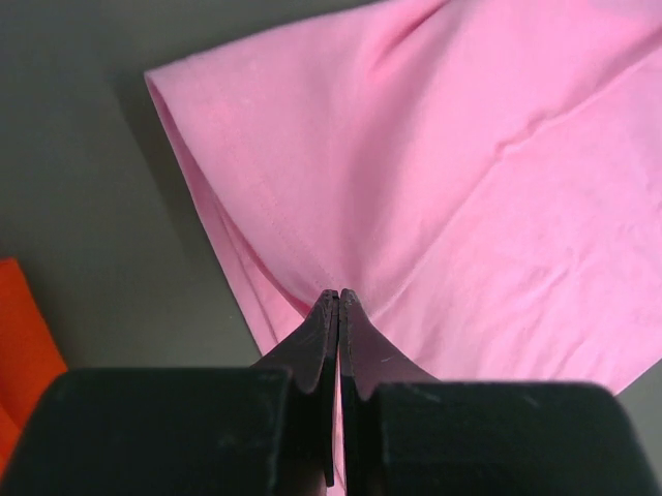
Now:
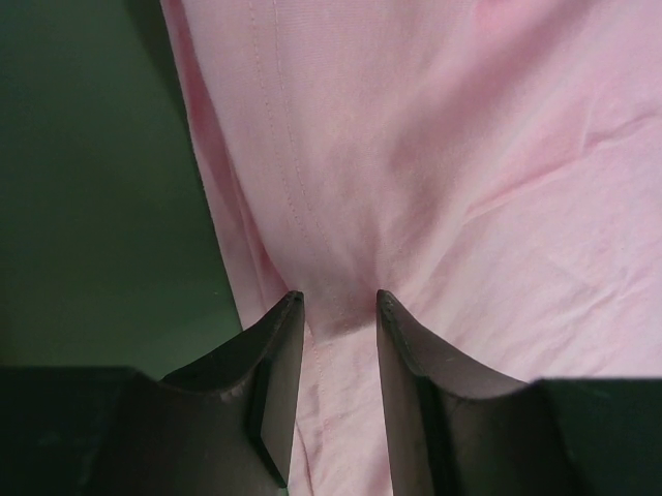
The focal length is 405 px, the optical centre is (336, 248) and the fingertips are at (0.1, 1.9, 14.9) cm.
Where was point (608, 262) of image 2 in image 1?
[551, 245]
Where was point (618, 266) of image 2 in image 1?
[561, 247]
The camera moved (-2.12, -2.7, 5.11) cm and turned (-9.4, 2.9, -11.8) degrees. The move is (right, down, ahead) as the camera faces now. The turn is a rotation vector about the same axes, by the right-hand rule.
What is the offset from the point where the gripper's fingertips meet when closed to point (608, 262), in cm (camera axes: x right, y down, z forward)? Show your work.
In image 1: (551, 245)
Lens distortion: small
Corrected for the turn = (551, 245) rotated by (9.4, -2.9, 11.8) degrees = (530, 221)
Disparity in x = 530 - 608 = -78 px
Pixels from centre = 530 - 336 = 194 px
Depth = (focal length * move right - pixels from centre * move ahead) / disparity = (405 * (-2.12) - 194 * 5.11) / (-78) = (-858.6 - 991.34) / (-78) = -1849.94 / (-78) = 23.7 cm
Right of the camera ~ 16.1 cm
Down from the camera ~ 0.8 cm
From the fingertips = (right, down, depth) - fingertips = (16.1, 0.8, 23.7) - (0.1, 1.9, 14.9) = (16.0, -1.1, 8.8) cm
Between the fingers? no
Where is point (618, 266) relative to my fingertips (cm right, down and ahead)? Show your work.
In image 1: (561, 247)
Lens distortion: small
Corrected for the turn = (561, 247) rotated by (9.4, -2.9, 11.8) degrees = (538, 225)
Disparity in x = 538 - 618 = -80 px
Pixels from centre = 538 - 336 = 202 px
Depth = (focal length * move right - pixels from centre * move ahead) / disparity = (405 * (-2.12) - 202 * 5.11) / (-80) = (-858.6 - 1032.22) / (-80) = -1890.82 / (-80) = 23.6 cm
Right of the camera ~ 16.6 cm
Down from the camera ~ 1.0 cm
From the fingertips = (right, down, depth) - fingertips = (16.6, 1.0, 23.6) - (0.1, 1.9, 14.9) = (16.5, -0.9, 8.7) cm
Between the fingers? no
